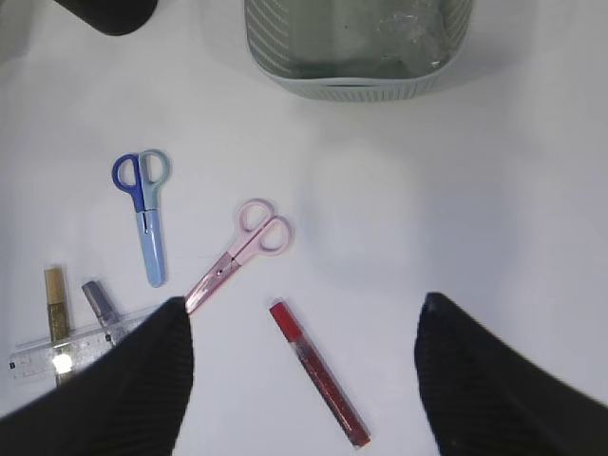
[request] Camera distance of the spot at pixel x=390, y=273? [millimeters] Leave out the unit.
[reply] 384
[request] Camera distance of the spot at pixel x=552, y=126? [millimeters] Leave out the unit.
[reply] 365
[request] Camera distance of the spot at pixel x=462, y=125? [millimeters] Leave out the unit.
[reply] 379
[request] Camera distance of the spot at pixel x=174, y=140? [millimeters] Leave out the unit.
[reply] 427
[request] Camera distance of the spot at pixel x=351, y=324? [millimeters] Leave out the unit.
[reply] 388
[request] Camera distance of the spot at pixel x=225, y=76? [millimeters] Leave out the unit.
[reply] 421
